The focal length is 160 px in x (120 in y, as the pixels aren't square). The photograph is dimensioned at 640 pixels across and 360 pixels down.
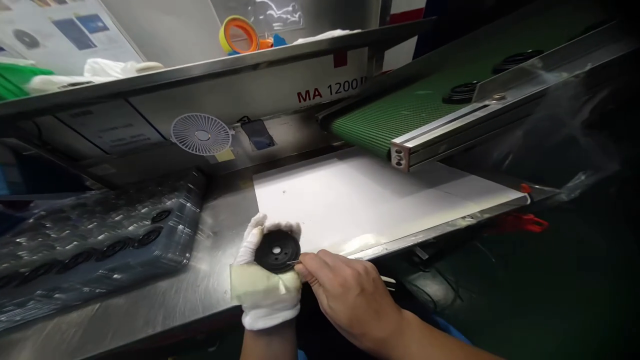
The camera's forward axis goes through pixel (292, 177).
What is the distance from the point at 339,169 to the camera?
21.57 inches

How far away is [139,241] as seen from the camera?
351 millimetres

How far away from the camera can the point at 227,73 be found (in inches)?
17.38

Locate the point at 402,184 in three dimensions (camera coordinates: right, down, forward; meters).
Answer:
(0.299, 0.026, 0.426)

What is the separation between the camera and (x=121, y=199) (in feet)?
1.820

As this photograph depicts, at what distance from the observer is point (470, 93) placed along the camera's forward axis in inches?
10.80

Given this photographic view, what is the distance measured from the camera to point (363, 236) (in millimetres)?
320

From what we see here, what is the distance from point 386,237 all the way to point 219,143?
0.518 m

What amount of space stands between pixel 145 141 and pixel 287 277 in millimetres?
761

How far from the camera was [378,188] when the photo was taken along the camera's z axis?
0.430 meters

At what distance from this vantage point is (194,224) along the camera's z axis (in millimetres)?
444

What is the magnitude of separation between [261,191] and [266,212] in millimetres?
116

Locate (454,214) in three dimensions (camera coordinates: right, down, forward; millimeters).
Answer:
(335, 100, 323)

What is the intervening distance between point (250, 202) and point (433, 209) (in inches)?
18.21

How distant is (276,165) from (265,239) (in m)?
0.885

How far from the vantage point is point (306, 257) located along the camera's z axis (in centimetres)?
19.5

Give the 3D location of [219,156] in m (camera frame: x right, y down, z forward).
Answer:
(-0.293, -0.112, 0.629)

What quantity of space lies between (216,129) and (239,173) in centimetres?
48.8
